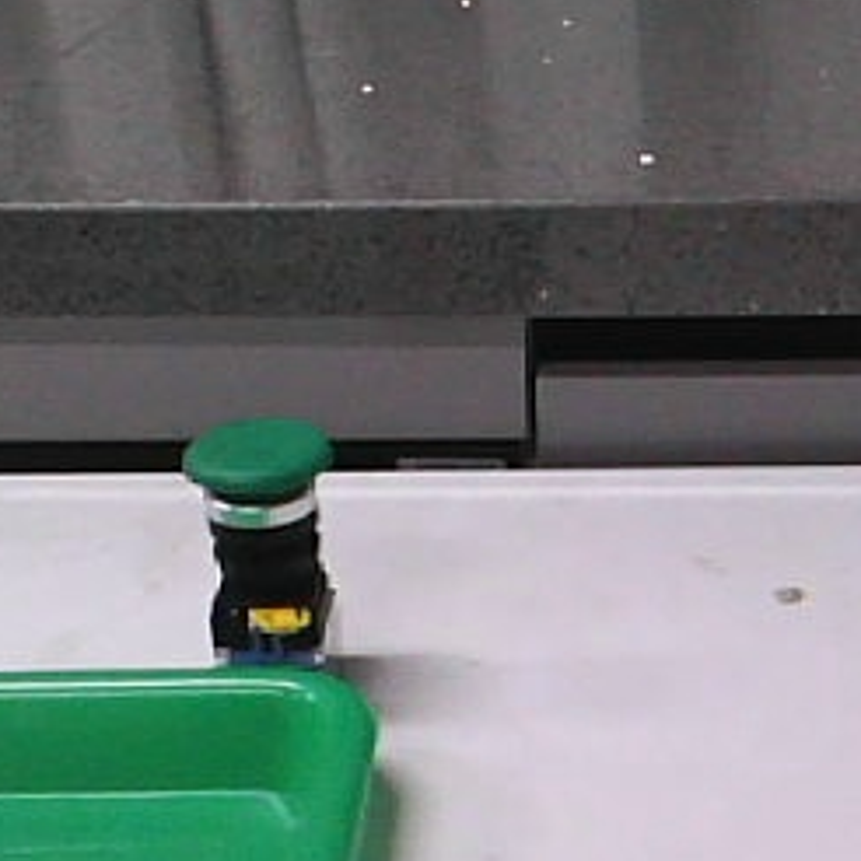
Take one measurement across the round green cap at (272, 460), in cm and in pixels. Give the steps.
Actual size ≈ 3.6 cm
Opposite edges: (187, 460), (330, 460)
Size in pixels = 330 - 187 = 143 px
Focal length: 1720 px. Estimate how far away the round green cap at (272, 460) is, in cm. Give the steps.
Distance = focal length × actual size / size in pixels = 1720 × 3.6 / 143 = 43.3 cm
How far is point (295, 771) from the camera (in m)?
0.435
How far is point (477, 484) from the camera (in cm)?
59.7
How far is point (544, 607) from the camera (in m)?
0.521
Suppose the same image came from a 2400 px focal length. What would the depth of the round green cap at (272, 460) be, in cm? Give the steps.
Distance = focal length × actual size / size in pixels = 2400 × 3.6 / 143 = 60.4 cm
